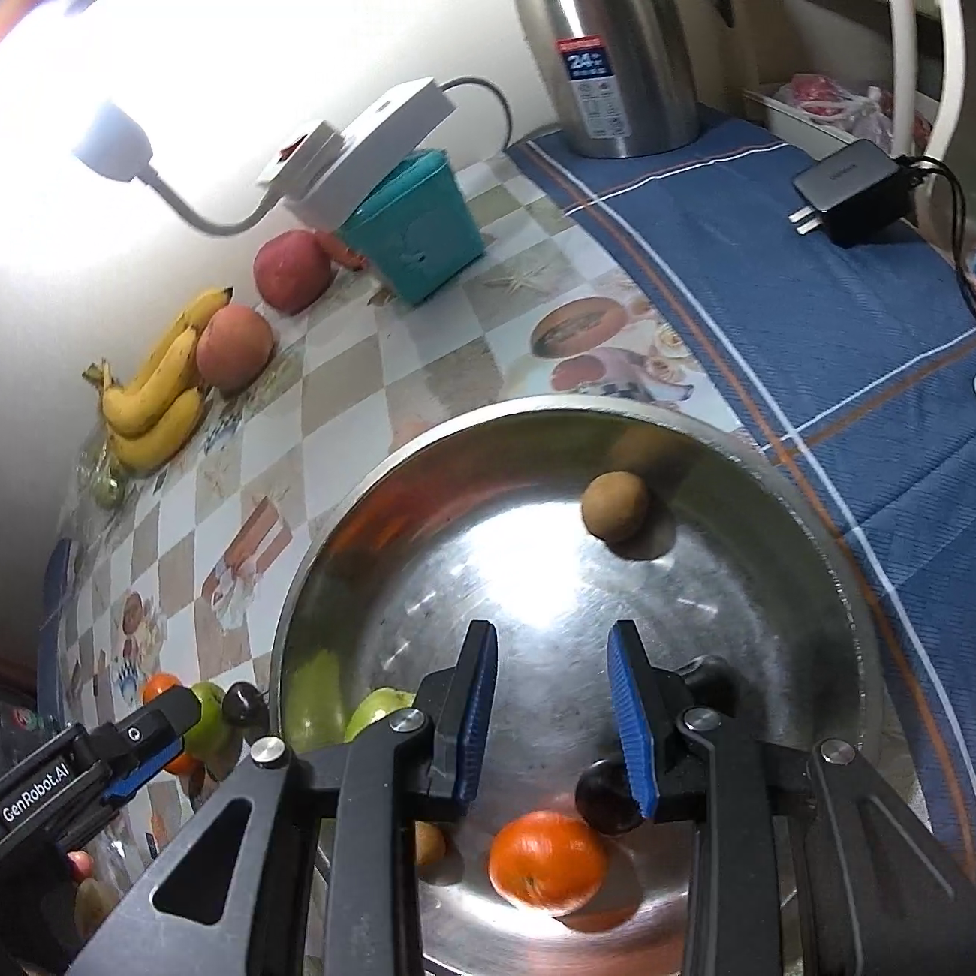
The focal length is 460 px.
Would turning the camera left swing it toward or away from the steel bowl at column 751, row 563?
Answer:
Away from
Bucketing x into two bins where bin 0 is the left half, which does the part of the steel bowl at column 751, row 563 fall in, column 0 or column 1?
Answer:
Column 1
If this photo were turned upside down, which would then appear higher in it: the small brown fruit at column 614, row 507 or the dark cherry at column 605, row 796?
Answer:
The dark cherry
